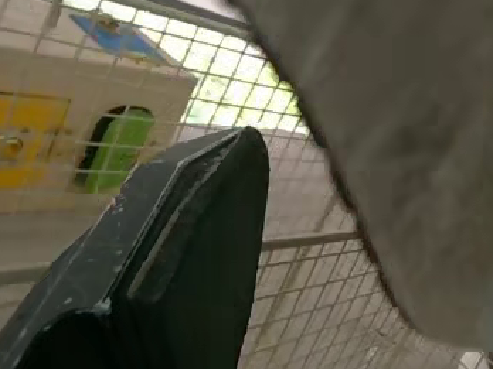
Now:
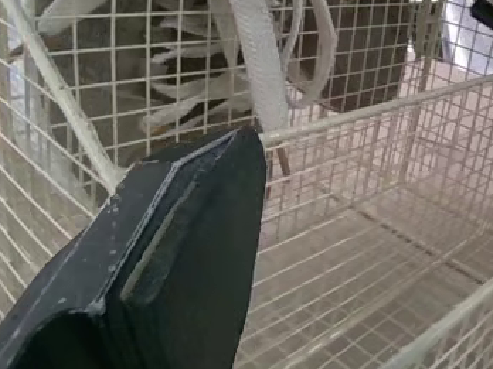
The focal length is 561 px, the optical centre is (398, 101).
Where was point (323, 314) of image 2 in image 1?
out of view
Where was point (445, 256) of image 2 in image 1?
out of view
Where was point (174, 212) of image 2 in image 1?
on the gripper
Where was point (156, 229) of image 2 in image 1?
on the gripper
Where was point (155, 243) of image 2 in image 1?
on the gripper
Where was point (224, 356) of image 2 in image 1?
on the gripper
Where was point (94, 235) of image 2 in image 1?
on the gripper
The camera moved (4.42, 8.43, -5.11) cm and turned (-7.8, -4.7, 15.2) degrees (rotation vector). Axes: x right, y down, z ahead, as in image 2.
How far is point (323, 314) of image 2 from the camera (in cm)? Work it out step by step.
In image 1: out of view, so can't triangulate
Estimated depth ≈ 30.3 cm
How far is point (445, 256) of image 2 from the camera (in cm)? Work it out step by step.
In image 1: out of view, so can't triangulate
Estimated depth ≈ 37.2 cm
